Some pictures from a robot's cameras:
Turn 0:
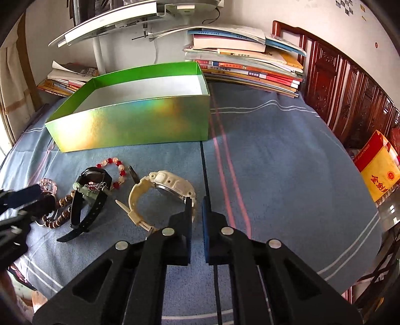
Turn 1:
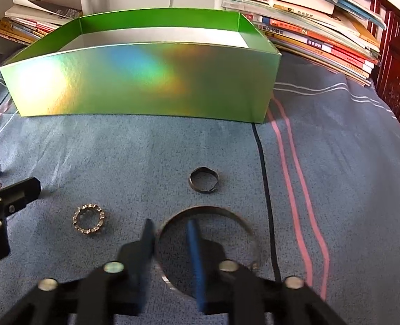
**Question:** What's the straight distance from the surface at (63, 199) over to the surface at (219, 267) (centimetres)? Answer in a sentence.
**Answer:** Taking depth into account, the surface at (63, 199) and the surface at (219, 267) are 12.1 cm apart.

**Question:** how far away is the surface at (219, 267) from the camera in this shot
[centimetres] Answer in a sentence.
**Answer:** The surface at (219, 267) is at a depth of 7.7 cm.

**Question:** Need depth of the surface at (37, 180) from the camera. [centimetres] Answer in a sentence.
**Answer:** By my estimate, the surface at (37, 180) is 12.3 cm from the camera.

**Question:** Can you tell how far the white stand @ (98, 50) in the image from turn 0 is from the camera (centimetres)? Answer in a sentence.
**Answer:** The white stand @ (98, 50) in the image from turn 0 is at a depth of 36.3 cm.

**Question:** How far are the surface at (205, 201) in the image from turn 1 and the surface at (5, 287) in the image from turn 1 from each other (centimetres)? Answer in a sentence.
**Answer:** The direct distance between the surface at (205, 201) in the image from turn 1 and the surface at (5, 287) in the image from turn 1 works out to 15.4 cm.

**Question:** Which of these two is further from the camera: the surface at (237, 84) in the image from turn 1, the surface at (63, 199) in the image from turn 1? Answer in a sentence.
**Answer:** Ranking the surface at (237, 84) in the image from turn 1 and the surface at (63, 199) in the image from turn 1 by depth, the farther comes out as the surface at (237, 84) in the image from turn 1.

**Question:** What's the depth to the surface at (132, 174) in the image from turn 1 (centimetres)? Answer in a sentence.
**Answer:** The camera's distance to the surface at (132, 174) in the image from turn 1 comes out to 15.4 cm.

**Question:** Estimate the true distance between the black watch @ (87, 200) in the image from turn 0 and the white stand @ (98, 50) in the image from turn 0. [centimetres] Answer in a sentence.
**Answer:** Measured in 3D, the distance from the black watch @ (87, 200) in the image from turn 0 to the white stand @ (98, 50) in the image from turn 0 is 55.8 cm.

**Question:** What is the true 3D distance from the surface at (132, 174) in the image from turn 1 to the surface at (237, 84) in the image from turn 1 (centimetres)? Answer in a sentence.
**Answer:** The distance of the surface at (132, 174) in the image from turn 1 from the surface at (237, 84) in the image from turn 1 is about 11.1 cm.

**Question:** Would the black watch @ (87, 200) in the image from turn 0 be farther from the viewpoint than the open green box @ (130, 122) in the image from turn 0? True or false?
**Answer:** false

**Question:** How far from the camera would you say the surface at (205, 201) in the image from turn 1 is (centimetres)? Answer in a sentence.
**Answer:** The camera's distance to the surface at (205, 201) in the image from turn 1 comes out to 14.4 cm.

